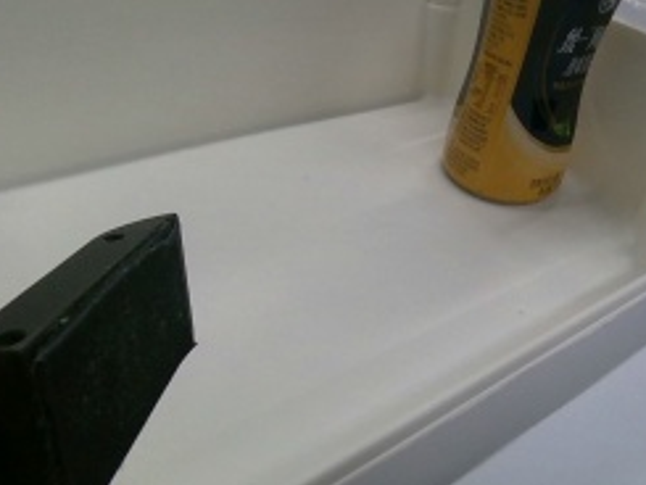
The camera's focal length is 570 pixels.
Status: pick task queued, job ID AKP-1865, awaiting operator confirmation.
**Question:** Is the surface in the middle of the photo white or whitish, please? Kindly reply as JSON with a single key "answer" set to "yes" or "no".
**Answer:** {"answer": "yes"}

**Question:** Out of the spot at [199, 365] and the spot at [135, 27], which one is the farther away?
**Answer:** Given the spot at [199, 365] and the spot at [135, 27], the farther one from the lens is the spot at [135, 27].

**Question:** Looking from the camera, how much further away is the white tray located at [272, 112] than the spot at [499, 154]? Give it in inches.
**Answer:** The additional distance from the camera to the white tray located at [272, 112], beyond the spot at [499, 154], is 2.2 inches.

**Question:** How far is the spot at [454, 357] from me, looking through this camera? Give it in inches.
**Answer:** Looking through the camera, the spot at [454, 357] is about 7.6 inches away.

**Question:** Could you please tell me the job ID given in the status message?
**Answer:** The job ID is AKP-1865.

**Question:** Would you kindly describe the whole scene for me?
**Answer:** The photo looks down at a smooth white surface with raised sides, like a tray or shelf. A yellow bottle with a dark label stands towards the upper right, with its top out of view. A black gripper finger reaches in from the lower left.

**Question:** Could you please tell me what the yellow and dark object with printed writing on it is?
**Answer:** It is a bottle with a printed label.

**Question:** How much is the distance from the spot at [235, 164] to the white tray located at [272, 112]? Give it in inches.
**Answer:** Going straight from the spot at [235, 164] to the white tray located at [272, 112] covers 1.6 inches.

